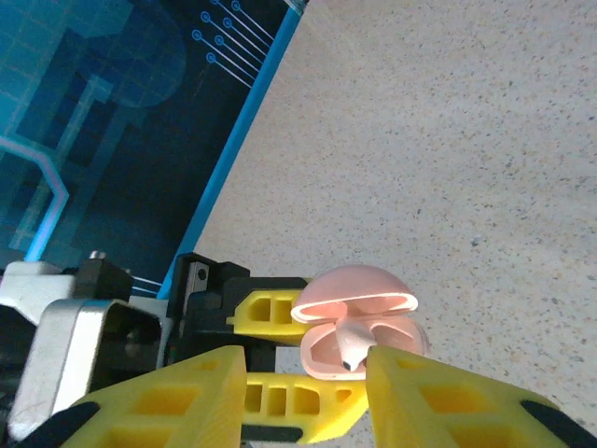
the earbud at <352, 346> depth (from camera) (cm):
13.1
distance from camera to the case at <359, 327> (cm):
13.4
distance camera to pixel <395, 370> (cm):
7.4
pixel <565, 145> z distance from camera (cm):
28.2
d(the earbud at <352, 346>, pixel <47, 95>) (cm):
62.2
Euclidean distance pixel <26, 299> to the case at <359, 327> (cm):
12.1
